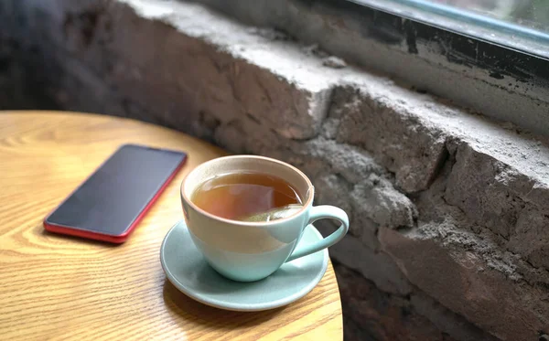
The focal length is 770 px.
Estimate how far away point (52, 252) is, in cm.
69.8
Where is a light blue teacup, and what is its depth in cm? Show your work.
Location: (254, 238)
Endpoints: (185, 216), (346, 232)
Span in pixels = √((346 - 185)² + (232 - 216)²) = 162 px
True span ≈ 13.4 cm
Depth = focal length × true span / span in pixels = 770 × 13.4 / 162 = 63.7 cm
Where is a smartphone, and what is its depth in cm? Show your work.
Location: (117, 194)
Endpoints: (55, 232), (181, 152)
Span in pixels = √((181 - 55)² + (232 - 152)²) = 149 px
True span ≈ 14.9 cm
Depth = focal length × true span / span in pixels = 770 × 14.9 / 149 = 77.0 cm
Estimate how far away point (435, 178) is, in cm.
75.5
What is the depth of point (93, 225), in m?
0.717
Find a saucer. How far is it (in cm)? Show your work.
Location: (239, 292)
Endpoints: (162, 266), (319, 281)
Span in pixels = √((319 - 162)² + (281 - 266)²) = 158 px
True span ≈ 13.6 cm
Depth = focal length × true span / span in pixels = 770 × 13.6 / 158 = 66.3 cm
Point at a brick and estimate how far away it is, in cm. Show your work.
Location: (390, 136)
Endpoints: (335, 90), (435, 172)
Span in pixels = √((435 - 335)² + (172 - 90)²) = 129 px
True span ≈ 13.1 cm
Depth = focal length × true span / span in pixels = 770 × 13.1 / 129 = 78.2 cm
